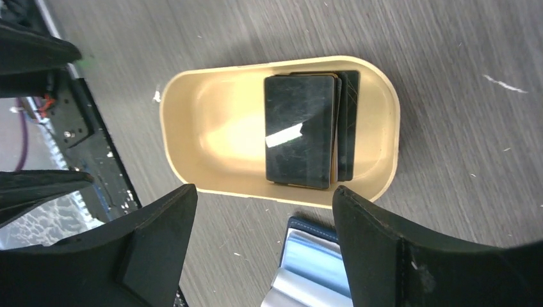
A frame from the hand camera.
Which has more distance from the camera: point (378, 233) or point (328, 256)? -> Point (328, 256)
Estimate the real-world distance between point (175, 256) and point (149, 47). [metres] -> 0.240 m
Tell me the distance between the camera and point (406, 166). [metres] -> 0.206 m
Of point (149, 47) and point (223, 188), which lies nearer to the camera? -> Point (223, 188)
